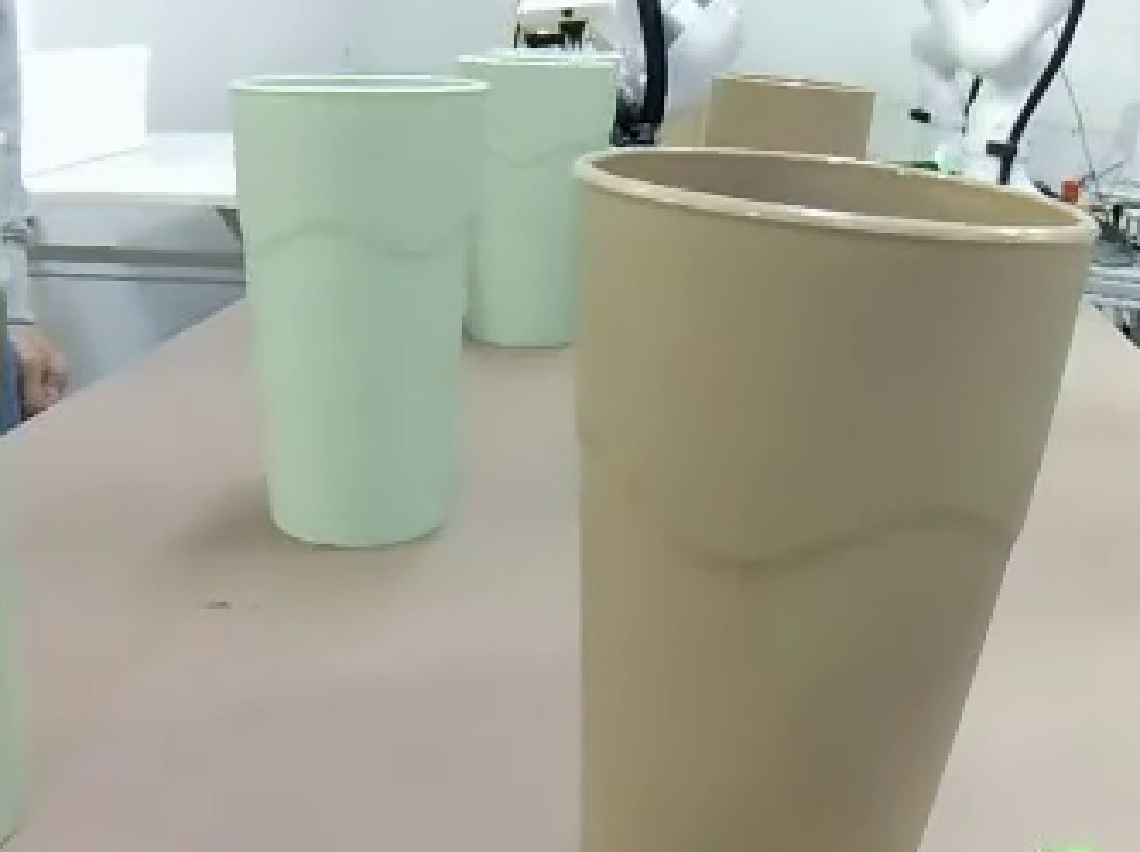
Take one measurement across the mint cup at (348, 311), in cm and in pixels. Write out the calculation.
Physical size ≈ 7.3 cm
Edge pixels: (251, 311), (463, 311)
Size in pixels = 463 - 251 = 212 px
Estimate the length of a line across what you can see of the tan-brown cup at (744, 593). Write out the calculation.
Physical size ≈ 7.1 cm
Edge pixels: (583, 593), (997, 593)
Size in pixels = 997 - 583 = 414 px
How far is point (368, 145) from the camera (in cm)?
37.1
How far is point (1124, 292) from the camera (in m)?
2.00
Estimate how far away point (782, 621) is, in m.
0.19
